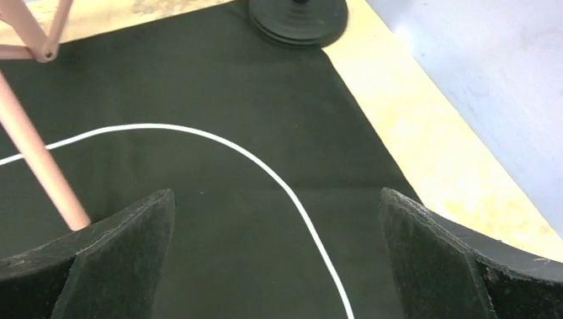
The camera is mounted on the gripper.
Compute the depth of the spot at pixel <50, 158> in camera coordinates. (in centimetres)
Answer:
The depth is 22.9 cm.
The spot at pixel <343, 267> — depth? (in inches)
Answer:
I'd say 10.9 in.
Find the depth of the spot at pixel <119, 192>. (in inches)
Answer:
The depth is 11.7 in.
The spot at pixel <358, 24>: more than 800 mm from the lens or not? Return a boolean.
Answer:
False
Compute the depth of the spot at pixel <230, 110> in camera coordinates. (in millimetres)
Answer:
Its depth is about 340 mm.
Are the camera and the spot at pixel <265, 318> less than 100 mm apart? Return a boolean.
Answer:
False
